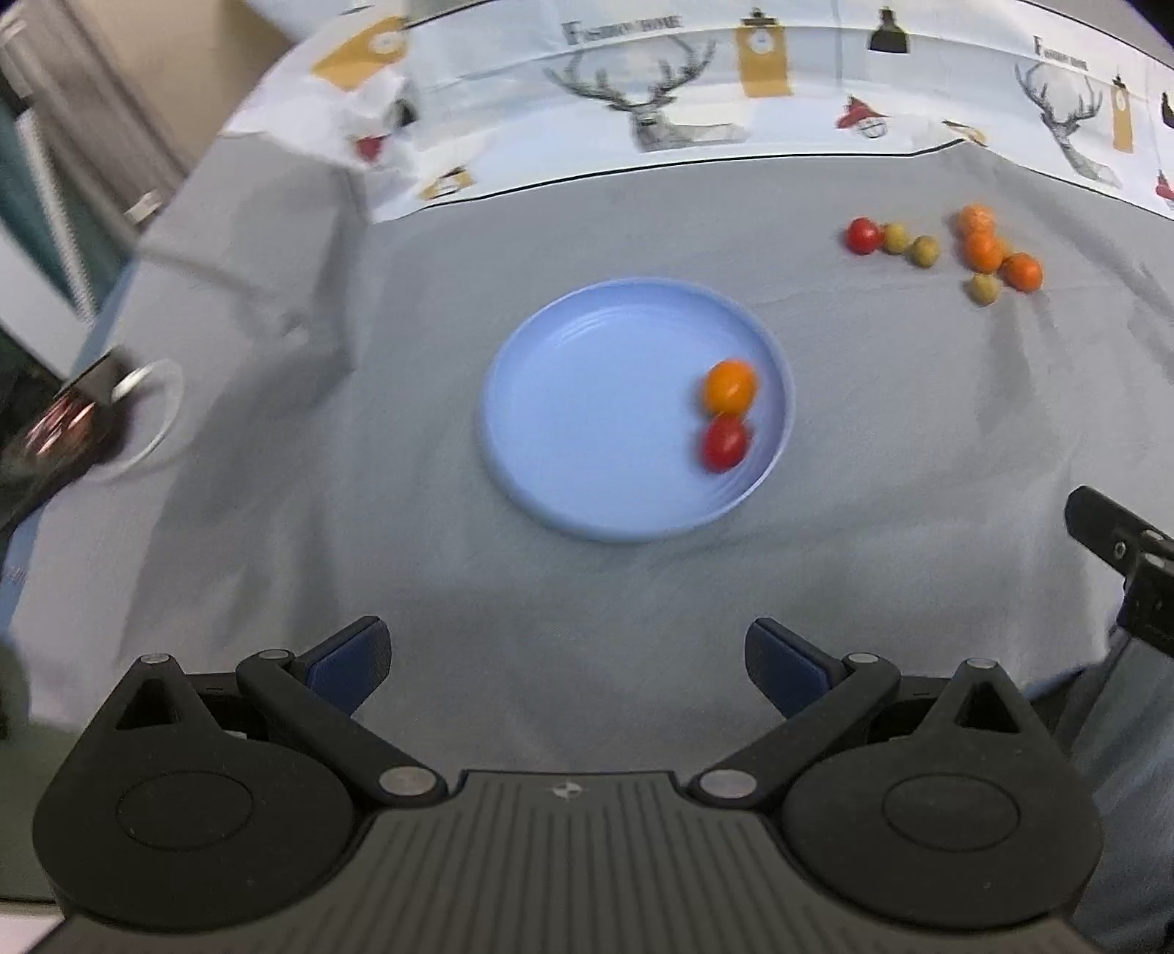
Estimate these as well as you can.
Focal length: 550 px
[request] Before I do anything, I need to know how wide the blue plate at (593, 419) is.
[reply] about 0.194 m
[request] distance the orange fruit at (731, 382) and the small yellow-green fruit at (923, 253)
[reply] about 0.237 m
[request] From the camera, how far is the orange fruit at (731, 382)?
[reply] about 0.312 m
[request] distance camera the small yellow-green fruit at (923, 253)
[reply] about 0.350 m
